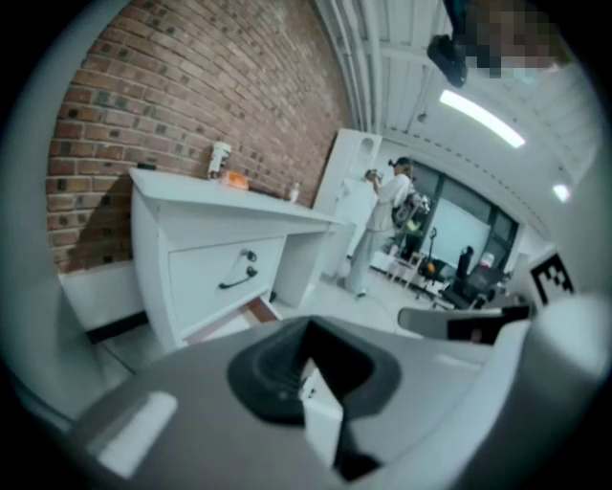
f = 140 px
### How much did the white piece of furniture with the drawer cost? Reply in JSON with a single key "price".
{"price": "can't tell from the photo"}

### What distance is there between pixel column 296, row 304 and the desk near column 215, row 250? [metres] Digits only.
0.919

### Out of the desk near column 215, row 250 and pixel column 296, row 304, which one is the farther away?
pixel column 296, row 304

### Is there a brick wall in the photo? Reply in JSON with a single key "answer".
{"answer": "yes"}

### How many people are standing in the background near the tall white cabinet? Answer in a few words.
One person

### Does pixel column 358, row 173 lie farther from the camera than pixel column 289, row 301? (yes/no)
yes

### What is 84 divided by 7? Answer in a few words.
It's 12

